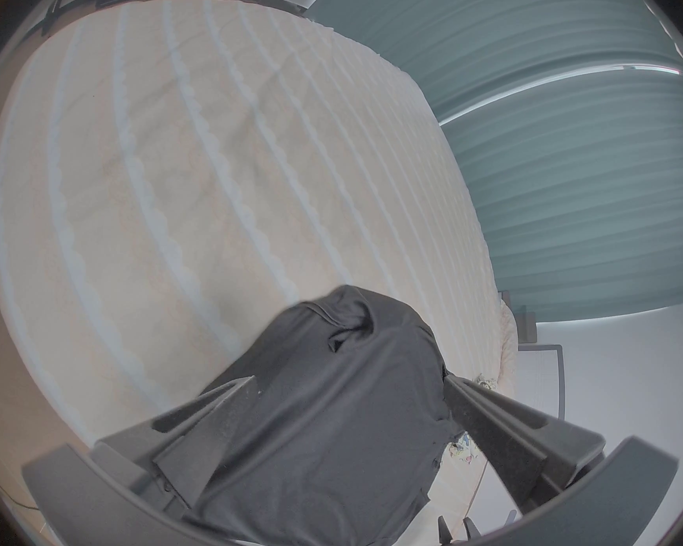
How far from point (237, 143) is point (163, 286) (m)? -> 0.163 meters
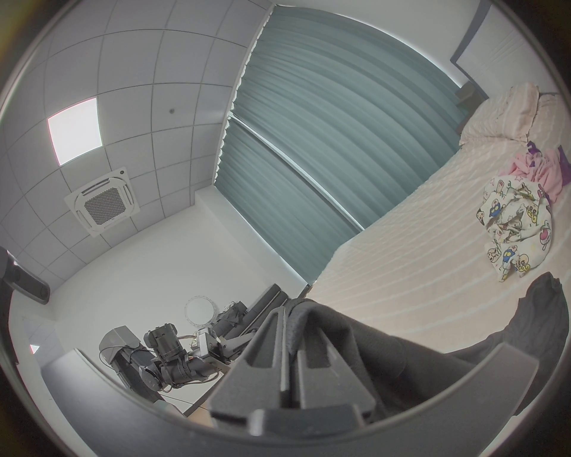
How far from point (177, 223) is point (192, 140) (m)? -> 1.627 meters
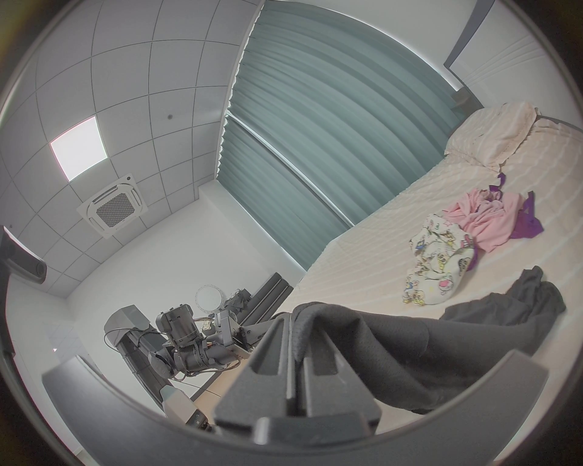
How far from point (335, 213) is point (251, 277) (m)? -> 2.015 meters
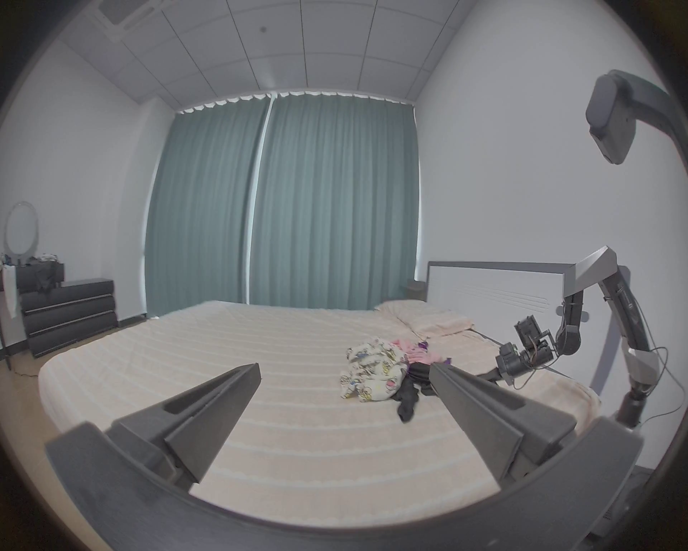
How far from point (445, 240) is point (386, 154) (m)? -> 1.207 meters
